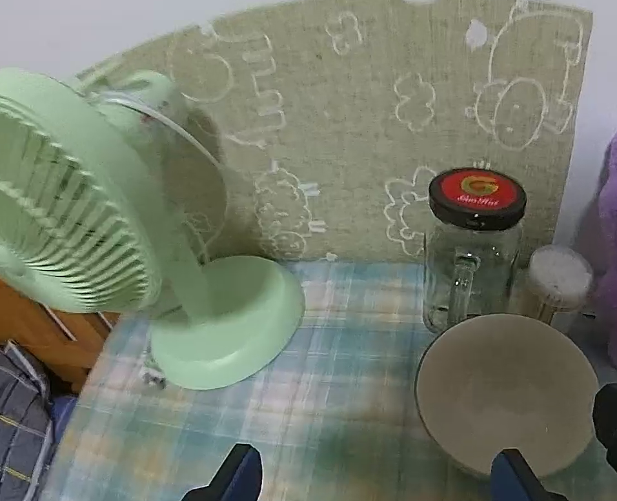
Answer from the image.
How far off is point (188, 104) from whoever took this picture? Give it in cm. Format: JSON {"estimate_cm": 37.4}
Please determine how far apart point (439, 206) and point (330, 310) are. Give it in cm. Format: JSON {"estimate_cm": 17.3}
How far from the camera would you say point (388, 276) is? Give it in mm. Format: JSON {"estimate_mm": 410}
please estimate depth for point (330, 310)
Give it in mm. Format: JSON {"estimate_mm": 393}
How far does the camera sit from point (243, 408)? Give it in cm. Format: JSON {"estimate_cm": 32.5}
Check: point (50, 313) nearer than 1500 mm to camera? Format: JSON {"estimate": true}
